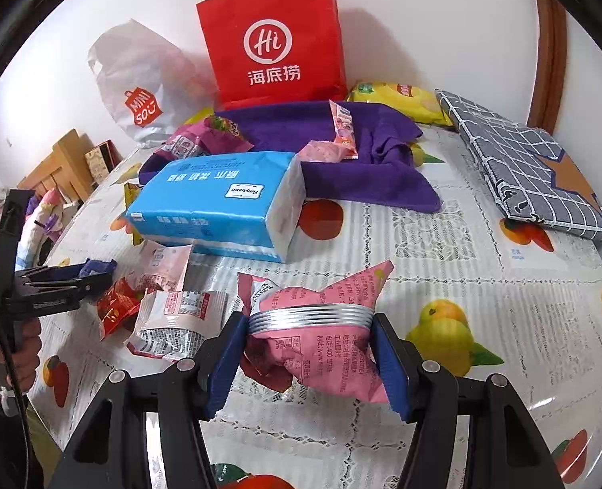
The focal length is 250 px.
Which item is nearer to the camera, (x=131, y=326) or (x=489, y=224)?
(x=131, y=326)

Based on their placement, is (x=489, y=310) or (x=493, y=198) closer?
(x=489, y=310)

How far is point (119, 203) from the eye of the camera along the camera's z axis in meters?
0.317

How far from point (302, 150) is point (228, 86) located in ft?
0.863

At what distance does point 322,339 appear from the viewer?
0.094m

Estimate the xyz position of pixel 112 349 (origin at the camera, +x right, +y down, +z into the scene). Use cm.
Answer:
(-16.6, 8.9, 15.4)

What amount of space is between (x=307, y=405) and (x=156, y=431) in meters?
0.112

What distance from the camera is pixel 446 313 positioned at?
14.8 centimetres

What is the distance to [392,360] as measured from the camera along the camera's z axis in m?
0.078

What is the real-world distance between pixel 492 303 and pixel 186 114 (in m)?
0.542

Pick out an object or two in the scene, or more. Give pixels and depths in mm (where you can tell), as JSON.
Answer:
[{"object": "purple towel", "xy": [344, 170], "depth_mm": 215}, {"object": "red paper bag", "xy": [272, 46], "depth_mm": 299}, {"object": "silver-white packet", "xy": [176, 322], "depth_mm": 148}, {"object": "puffy pink snack packet", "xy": [328, 354], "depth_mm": 92}, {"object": "checked cloth", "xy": [536, 174]}]

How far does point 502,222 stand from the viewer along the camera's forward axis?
189 mm

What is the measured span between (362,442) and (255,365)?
3.06 inches

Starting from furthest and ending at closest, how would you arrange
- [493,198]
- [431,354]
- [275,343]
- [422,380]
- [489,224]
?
[493,198]
[489,224]
[431,354]
[275,343]
[422,380]

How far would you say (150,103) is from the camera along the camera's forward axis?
1.197 ft

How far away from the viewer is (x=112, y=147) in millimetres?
647

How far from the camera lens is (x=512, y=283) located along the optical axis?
148mm

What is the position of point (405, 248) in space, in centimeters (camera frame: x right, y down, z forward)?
(8.6, 0.3, 19.0)
